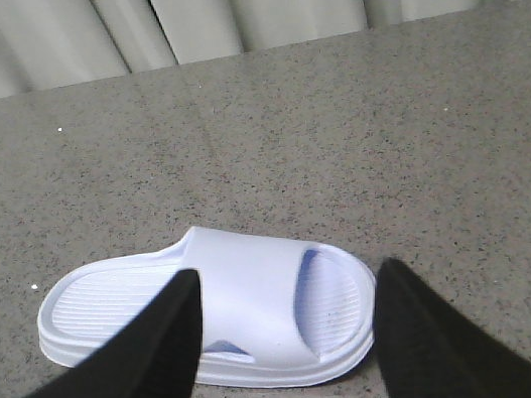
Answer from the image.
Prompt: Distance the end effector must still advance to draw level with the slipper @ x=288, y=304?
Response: 14.4 cm or so.

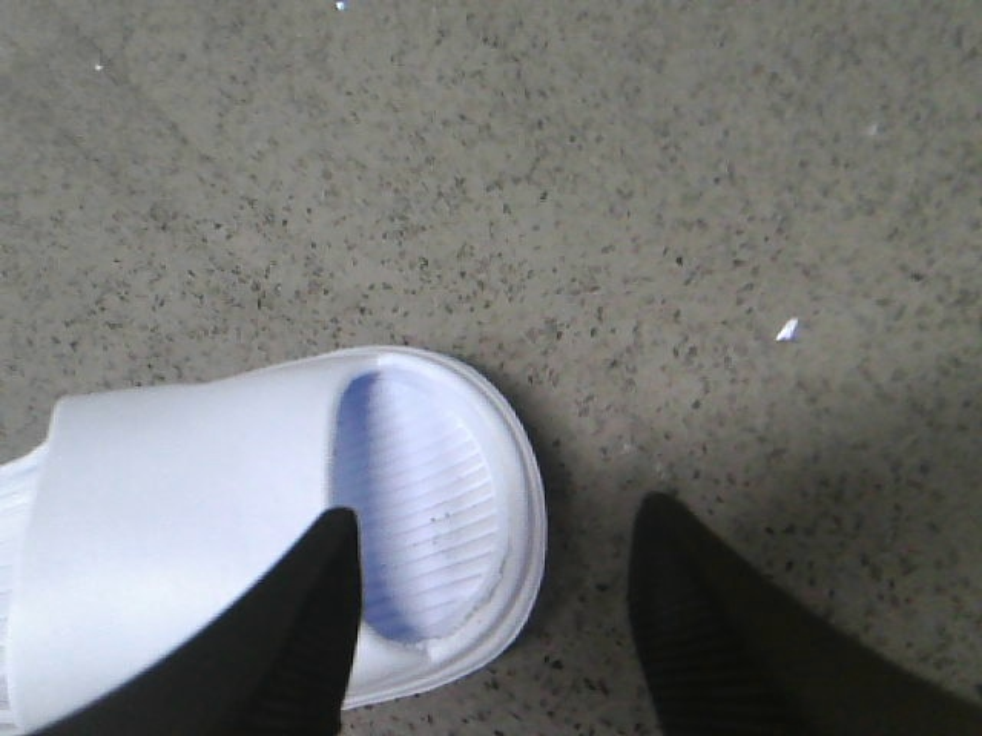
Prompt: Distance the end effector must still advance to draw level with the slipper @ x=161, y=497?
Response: 6.7 cm or so.

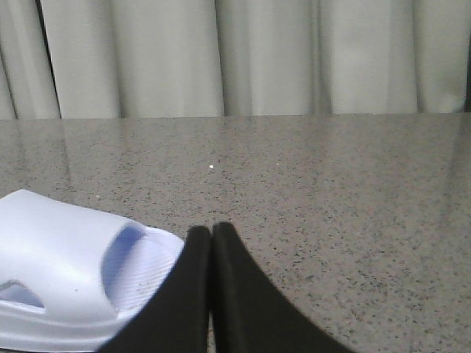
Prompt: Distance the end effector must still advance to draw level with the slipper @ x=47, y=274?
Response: 8.1 cm or so.

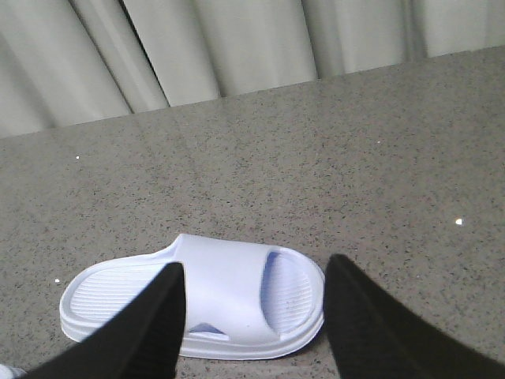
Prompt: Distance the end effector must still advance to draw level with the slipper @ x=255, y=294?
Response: 14.4 cm or so.

